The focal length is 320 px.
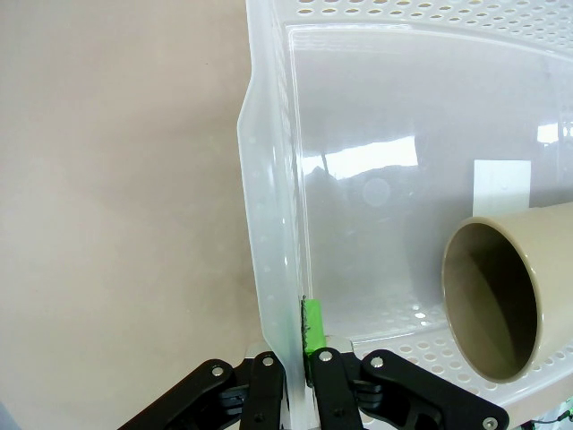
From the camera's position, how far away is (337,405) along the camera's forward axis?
0.08 meters

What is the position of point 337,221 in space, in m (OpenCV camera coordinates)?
(0.029, 0.001, 0.177)

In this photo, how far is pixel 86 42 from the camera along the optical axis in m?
0.15

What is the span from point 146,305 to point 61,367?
13.4cm

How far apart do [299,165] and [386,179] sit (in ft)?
0.16

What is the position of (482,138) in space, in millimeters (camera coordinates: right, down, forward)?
(117, -48, 164)

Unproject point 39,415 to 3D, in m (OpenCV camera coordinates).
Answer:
(-0.288, 0.228, 0.246)

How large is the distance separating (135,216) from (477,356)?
0.705ft

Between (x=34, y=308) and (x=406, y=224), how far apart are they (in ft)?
0.94

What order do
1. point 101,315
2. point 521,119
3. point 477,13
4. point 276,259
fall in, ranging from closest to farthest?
point 276,259, point 477,13, point 521,119, point 101,315

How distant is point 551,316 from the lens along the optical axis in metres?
0.09

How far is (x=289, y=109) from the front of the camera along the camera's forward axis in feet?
0.52

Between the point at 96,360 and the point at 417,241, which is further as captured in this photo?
the point at 96,360

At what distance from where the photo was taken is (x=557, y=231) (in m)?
0.11

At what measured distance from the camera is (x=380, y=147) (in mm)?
166

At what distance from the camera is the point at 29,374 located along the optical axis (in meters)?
0.23

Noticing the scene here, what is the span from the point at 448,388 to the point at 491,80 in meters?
0.17

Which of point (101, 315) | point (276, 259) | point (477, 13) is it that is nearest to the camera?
point (276, 259)

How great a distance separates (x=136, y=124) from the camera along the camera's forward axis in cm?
16.6

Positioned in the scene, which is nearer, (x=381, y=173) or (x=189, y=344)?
(x=381, y=173)

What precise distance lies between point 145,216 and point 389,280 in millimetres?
152

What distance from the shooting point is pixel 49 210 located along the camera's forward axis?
0.591 ft

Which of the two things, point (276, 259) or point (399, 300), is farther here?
point (399, 300)
